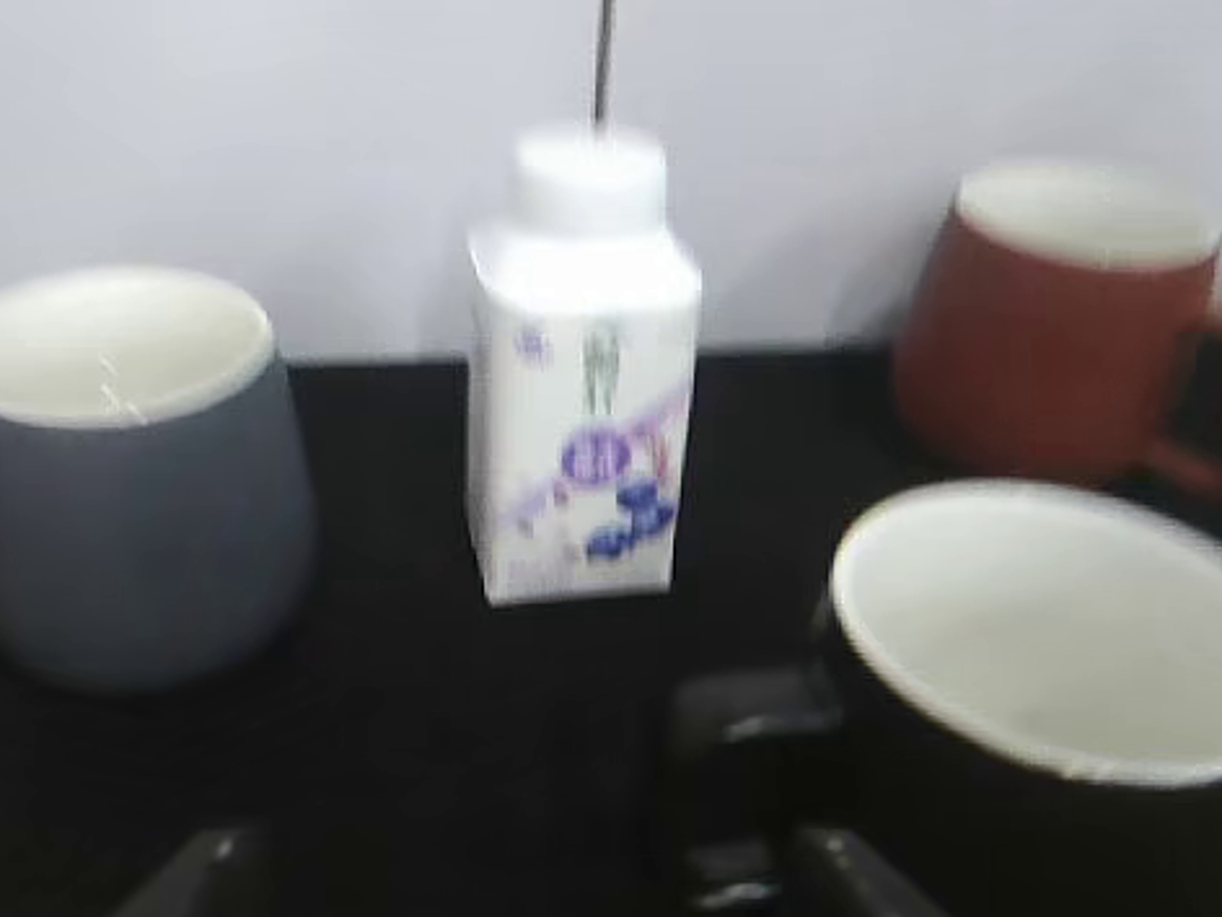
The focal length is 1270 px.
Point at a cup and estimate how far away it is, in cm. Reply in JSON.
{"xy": [120, 446], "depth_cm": 28.2}
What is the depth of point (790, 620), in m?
0.358
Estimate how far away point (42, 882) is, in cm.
27.5
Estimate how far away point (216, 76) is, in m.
0.426
